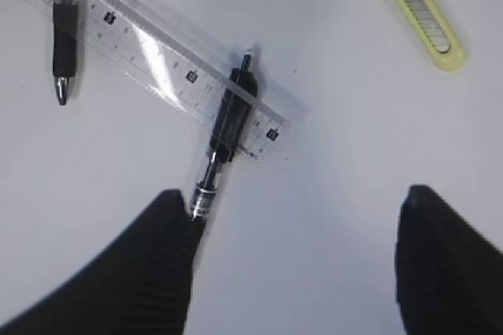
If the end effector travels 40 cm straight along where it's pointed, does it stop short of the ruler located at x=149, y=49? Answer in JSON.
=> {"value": false}
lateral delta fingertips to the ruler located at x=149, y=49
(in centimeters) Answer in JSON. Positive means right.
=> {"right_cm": -6.7}
